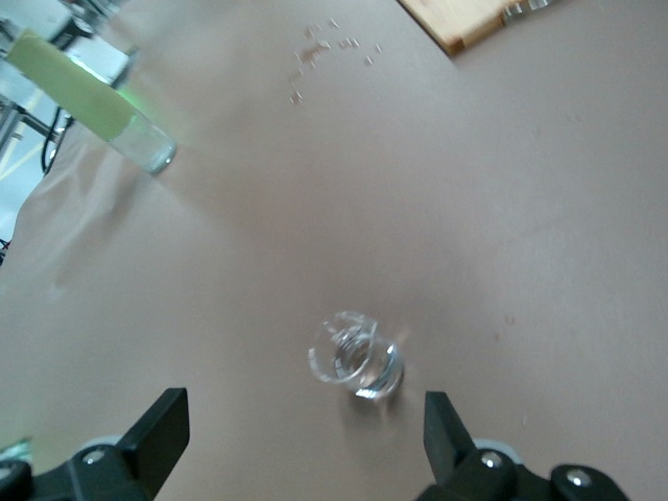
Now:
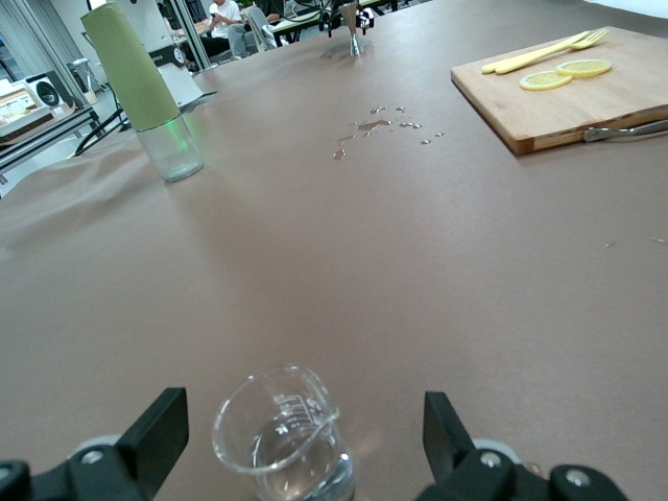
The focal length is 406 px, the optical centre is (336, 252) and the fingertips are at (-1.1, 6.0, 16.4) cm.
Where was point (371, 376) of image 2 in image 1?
[390, 293]
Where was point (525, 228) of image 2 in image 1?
[473, 134]
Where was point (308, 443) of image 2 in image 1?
[370, 349]
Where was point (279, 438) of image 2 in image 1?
[346, 353]
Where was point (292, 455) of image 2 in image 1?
[365, 361]
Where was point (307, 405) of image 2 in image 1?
[351, 331]
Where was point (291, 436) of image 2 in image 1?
[353, 349]
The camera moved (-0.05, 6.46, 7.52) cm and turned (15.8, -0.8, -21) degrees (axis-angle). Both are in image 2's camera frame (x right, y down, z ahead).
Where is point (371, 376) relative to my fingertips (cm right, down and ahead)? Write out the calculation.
Same point in image 1: (390, 293)
Lens distortion: small
Without the rotation = (390, 293) rotated by (-15.8, 0.8, 21) degrees = (359, 430)
Shift in y = 430 - 376 = 54 px
Pixels from centre = 430 - 252 = 178 px
Depth = (focal length × move down - pixels from centre × move ahead) / shift = (406 × 6.46 - 178 × 7.52) / 54 = (2622.76 - 1338.56) / 54 = 1284.2 / 54 = 23.8 cm
Right of the camera = (x - centre x) × depth / focal length = (371 - 336) × 23.8 / 406 = 2.1 cm
Down from the camera = (y - centre y) × depth / focal length = (376 - 252) × 23.8 / 406 = 7.3 cm
Offset = (right, down, depth) - fingertips = (2.1, 7.3, 23.8) - (-1.1, 6.0, 16.4) = (3.2, 1.3, 7.4) cm
Would closing now pinch that exact spot? no
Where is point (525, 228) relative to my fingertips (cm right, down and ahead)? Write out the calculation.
Same point in image 1: (473, 134)
Lens distortion: small
Without the rotation = (473, 134) rotated by (-15.8, 0.8, 21) degrees = (489, 303)
Shift in y = 303 - 228 = 75 px
Pixels from centre = 303 - 252 = 51 px
Depth = (focal length × move down - pixels from centre × move ahead) / shift = (406 × 6.46 - 51 × 7.52) / 75 = (2622.76 - 383.52) / 75 = 2239.24 / 75 = 29.9 cm
Right of the camera = (x - centre x) × depth / focal length = (525 - 336) × 29.9 / 406 = 13.9 cm
Down from the camera = (y - centre y) × depth / focal length = (228 - 252) × 29.9 / 406 = -1.8 cm
Offset = (right, down, depth) - fingertips = (13.9, -1.8, 29.9) - (-1.1, 6.0, 16.4) = (15.0, -7.8, 13.5) cm
Would closing now pinch that exact spot? no
